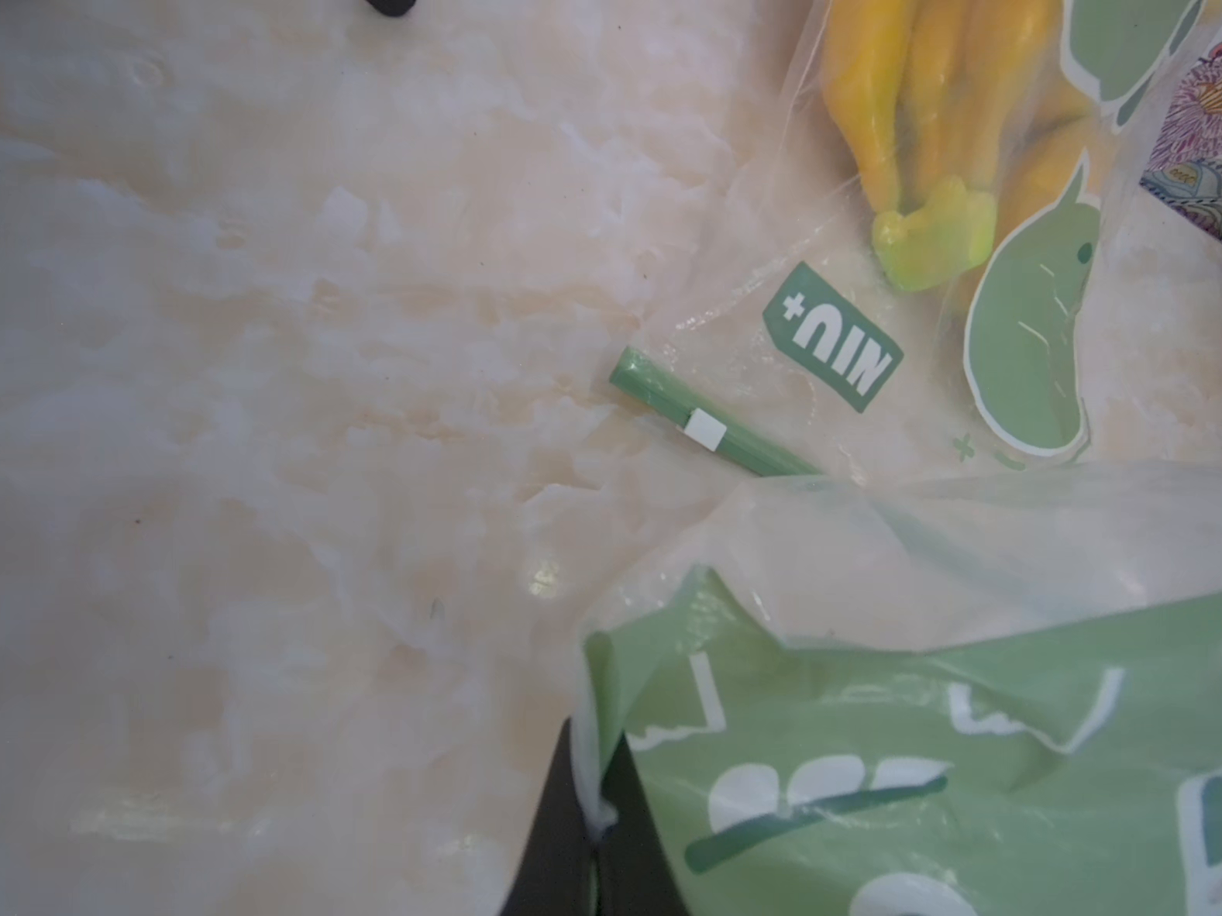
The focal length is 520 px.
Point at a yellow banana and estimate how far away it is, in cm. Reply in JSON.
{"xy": [866, 36], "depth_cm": 20.0}
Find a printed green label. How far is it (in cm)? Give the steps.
Position in the image: (820, 327)
Edge pixels: (805, 367), (856, 307)
Span in pixels = √((856 − 805)² + (367 − 307)²) = 79 px
Physical span ≈ 2.6 cm
Distance = focal length × physical span / span in pixels = 520 × 2.6 / 79 = 17.1 cm
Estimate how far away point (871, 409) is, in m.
0.221
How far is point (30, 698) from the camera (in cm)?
11.5
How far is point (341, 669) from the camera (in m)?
0.137
